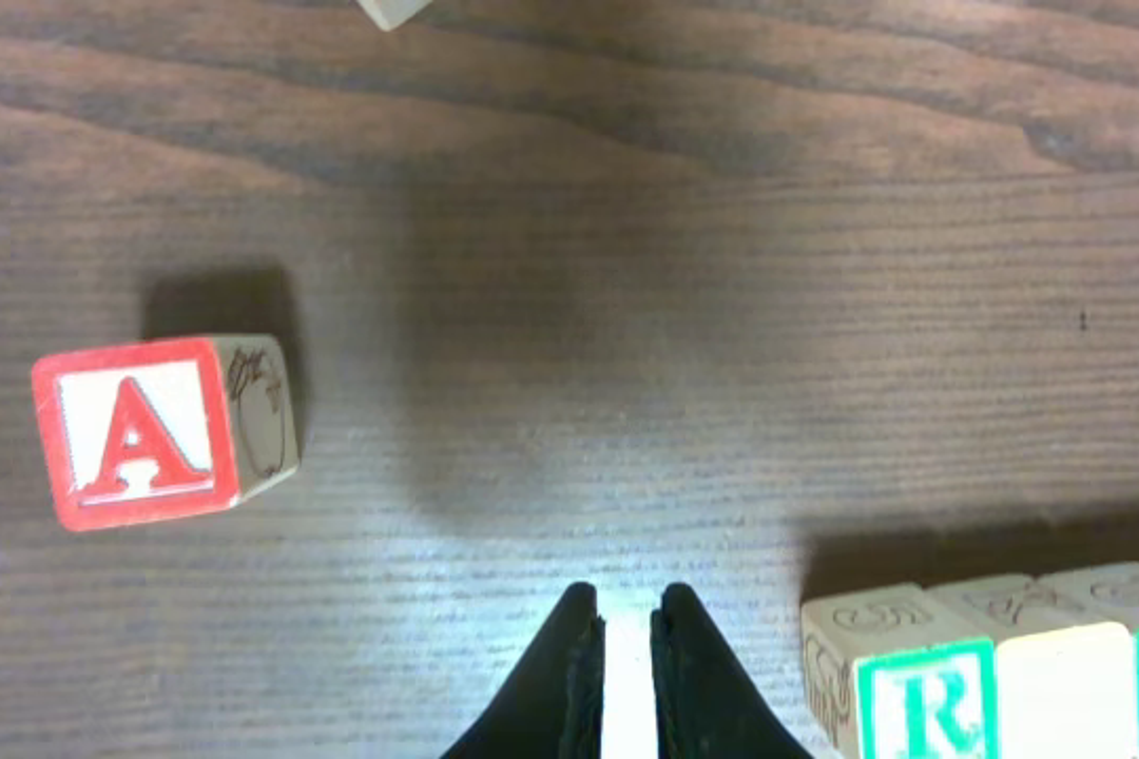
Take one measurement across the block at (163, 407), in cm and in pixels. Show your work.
True span ≈ 3.0 cm
Edges: (153, 342), (180, 517)
Apparent span = √((180 - 153)² + (517 - 342)²) = 177 px
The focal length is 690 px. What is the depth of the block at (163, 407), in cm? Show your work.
Distance from the camera = focal length × true span / apparent span = 690 × 3.0 / 177 = 11.7 cm
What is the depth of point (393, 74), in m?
0.146
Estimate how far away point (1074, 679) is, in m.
0.139
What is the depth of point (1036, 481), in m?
0.169
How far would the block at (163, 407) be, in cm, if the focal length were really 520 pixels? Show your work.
Distance from the camera = focal length × true span / apparent span = 520 × 3.0 / 177 = 8.8 cm
